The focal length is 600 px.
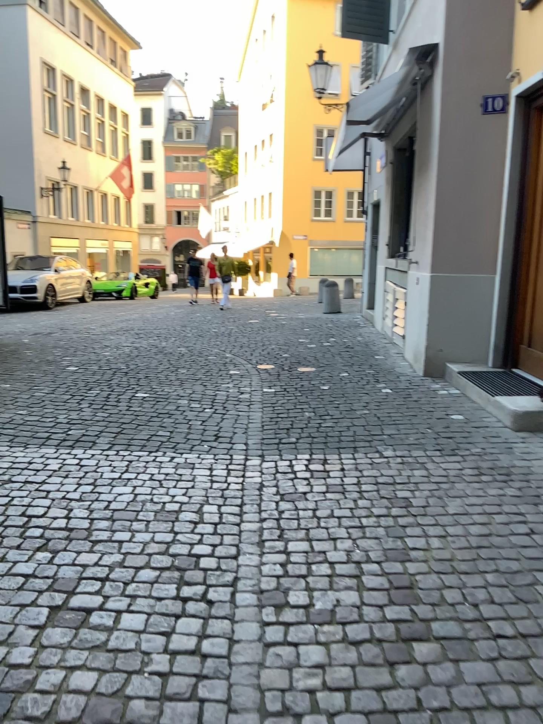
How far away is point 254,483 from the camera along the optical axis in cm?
331

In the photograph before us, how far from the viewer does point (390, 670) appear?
1815 millimetres

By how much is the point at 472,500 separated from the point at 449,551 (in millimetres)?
568

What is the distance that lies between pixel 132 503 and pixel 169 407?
5.89 feet

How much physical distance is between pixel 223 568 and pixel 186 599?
0.26 metres

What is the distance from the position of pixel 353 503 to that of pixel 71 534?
4.43 ft

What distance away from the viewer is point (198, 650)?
1915 mm

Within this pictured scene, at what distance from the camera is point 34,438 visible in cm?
389

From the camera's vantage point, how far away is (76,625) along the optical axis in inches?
78.7

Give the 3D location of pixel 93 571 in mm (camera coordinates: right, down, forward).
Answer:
(-687, 842, 2332)

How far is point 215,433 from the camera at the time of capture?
4.18 meters

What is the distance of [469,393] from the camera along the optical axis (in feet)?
16.3

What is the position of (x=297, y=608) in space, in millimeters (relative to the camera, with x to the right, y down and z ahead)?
(95, 907, 2146)

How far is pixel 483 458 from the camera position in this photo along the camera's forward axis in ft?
11.7

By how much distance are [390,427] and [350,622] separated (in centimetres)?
230

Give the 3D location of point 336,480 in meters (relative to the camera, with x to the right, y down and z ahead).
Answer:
(0.37, 0.70, 3.32)

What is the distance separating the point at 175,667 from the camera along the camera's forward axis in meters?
1.83

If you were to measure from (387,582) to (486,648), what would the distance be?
1.49ft
